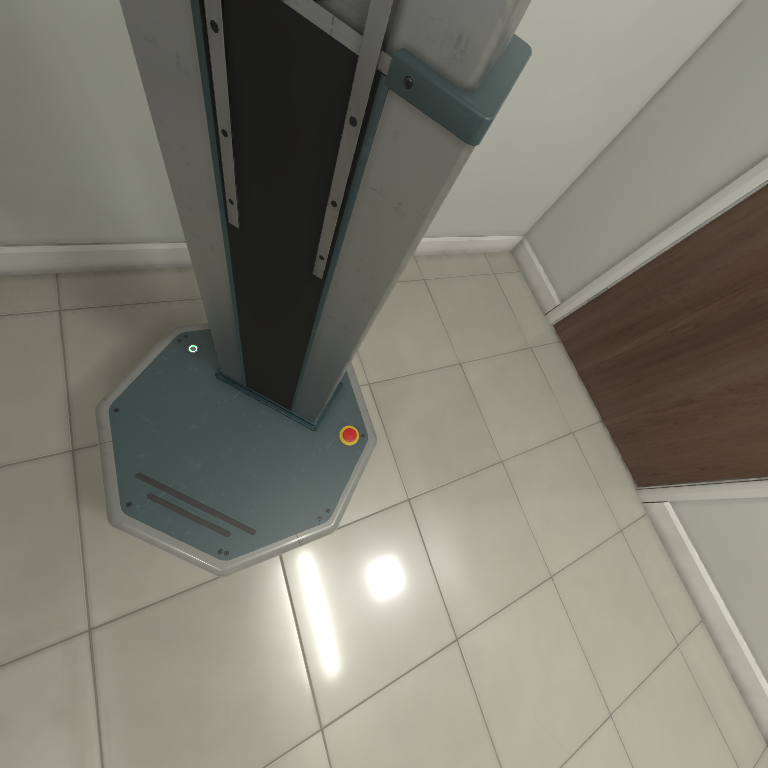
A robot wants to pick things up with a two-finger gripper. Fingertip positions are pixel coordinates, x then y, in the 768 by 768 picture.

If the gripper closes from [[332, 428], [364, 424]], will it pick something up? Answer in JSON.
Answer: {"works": false, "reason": "slips"}

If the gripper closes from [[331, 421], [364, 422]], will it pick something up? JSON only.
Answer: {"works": false, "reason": "misses"}

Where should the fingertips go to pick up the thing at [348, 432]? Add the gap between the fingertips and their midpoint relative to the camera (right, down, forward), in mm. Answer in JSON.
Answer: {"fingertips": [[341, 426], [357, 444]], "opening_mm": 56, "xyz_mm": [-83, 122, 782]}

